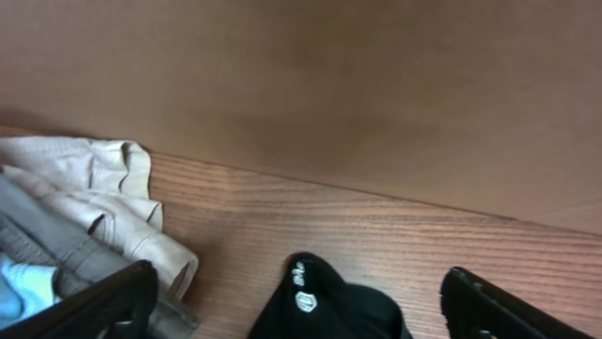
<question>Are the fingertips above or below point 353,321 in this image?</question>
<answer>In the image, the fingertips are above point 353,321.</answer>
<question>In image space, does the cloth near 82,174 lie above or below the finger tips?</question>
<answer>The cloth near 82,174 appears above the finger tips in the camera image.</answer>
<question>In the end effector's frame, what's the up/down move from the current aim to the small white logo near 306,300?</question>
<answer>Jog 14.3 cm down.</answer>
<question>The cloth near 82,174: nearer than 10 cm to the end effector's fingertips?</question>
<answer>No</answer>
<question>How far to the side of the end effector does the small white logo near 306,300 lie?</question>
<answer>0.4 cm right.</answer>
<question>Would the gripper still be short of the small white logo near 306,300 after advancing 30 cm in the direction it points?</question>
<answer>No</answer>
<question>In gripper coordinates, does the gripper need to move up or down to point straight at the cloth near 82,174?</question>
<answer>You'd move down.</answer>
